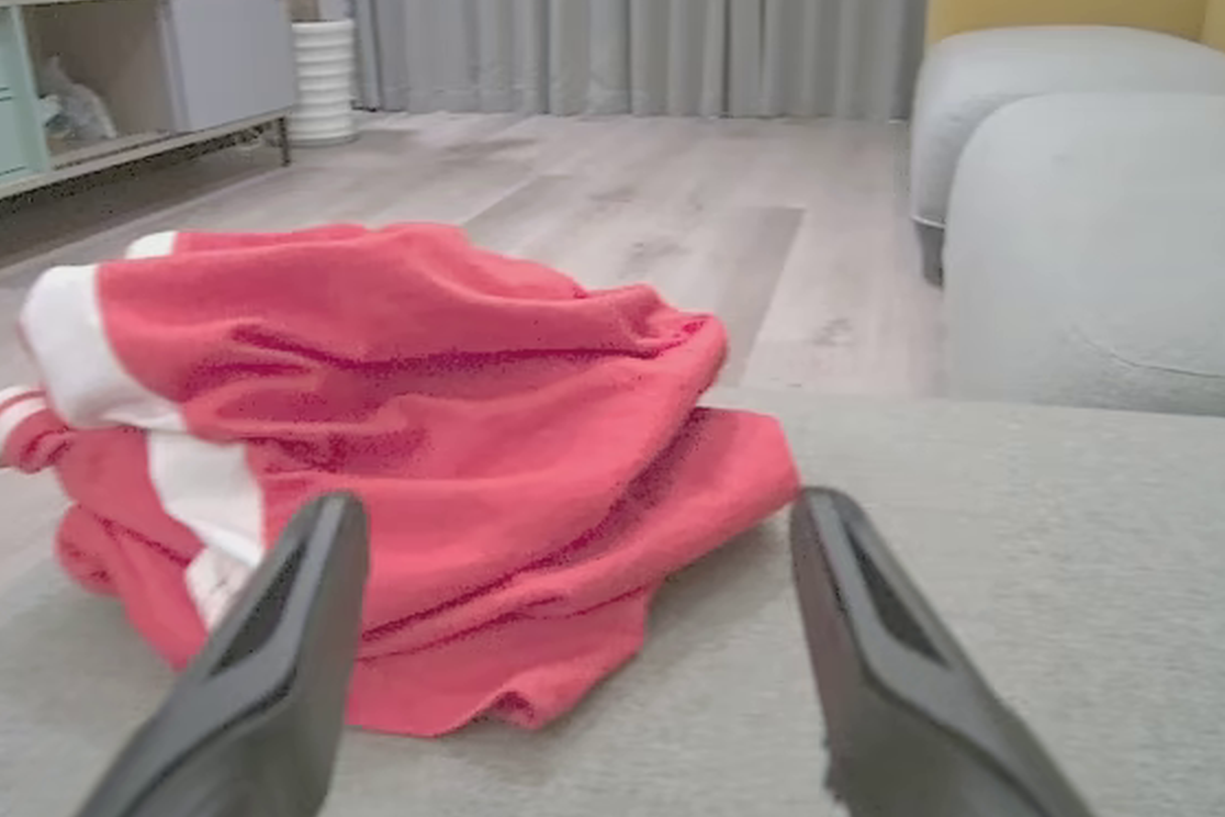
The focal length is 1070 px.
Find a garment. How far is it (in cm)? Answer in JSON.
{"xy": [398, 444], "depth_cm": 31.1}
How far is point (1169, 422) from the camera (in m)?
0.43
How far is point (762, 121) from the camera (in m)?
3.50
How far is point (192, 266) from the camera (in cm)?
29.6
